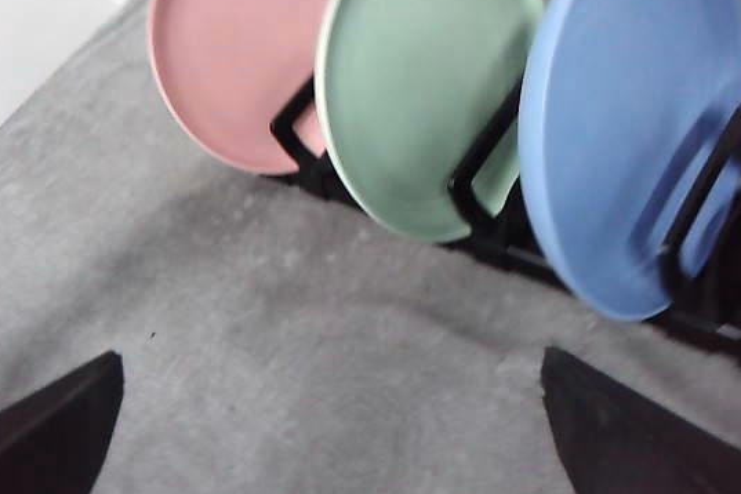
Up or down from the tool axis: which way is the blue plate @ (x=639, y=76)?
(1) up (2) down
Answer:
1
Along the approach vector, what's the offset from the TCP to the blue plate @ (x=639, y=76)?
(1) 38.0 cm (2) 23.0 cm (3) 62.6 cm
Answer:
2
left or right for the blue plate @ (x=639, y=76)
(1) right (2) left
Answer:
1
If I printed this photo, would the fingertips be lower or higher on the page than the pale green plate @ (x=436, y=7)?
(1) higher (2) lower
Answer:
2
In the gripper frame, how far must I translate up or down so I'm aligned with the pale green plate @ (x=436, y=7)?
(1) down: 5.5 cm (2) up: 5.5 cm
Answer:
2
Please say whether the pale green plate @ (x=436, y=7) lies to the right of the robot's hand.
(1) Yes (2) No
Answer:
1
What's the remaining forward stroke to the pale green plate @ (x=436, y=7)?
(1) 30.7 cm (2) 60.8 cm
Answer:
1
